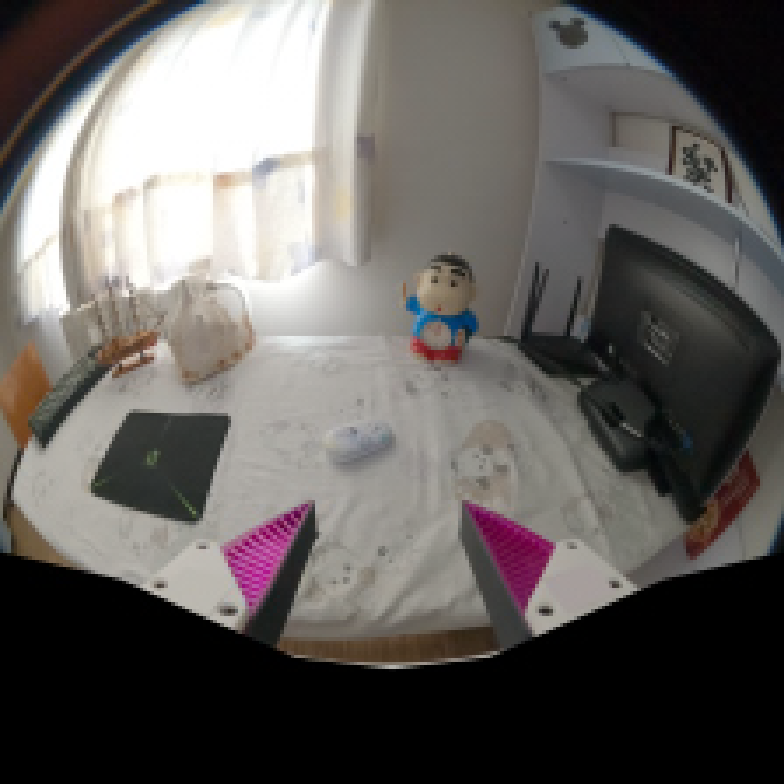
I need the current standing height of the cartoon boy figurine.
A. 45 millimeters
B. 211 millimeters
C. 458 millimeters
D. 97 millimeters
B.
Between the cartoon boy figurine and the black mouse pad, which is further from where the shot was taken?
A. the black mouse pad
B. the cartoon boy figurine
B.
